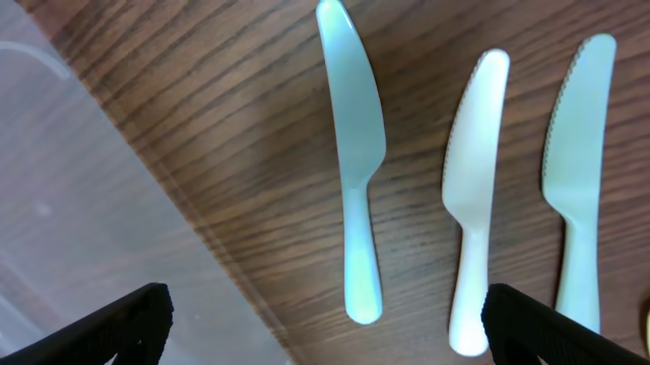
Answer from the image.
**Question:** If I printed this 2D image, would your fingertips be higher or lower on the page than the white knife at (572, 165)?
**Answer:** In the 2D image, the fingertips appear lower than the white knife at (572, 165).

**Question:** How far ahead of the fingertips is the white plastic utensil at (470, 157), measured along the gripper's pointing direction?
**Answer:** About 0.071 m, forward only.

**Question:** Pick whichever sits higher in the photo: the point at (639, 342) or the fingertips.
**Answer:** The fingertips are higher in the photo.

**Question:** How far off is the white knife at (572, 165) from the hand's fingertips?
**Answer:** My estimate: 0.133 m.

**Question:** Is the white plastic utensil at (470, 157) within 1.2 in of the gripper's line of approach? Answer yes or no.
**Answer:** no

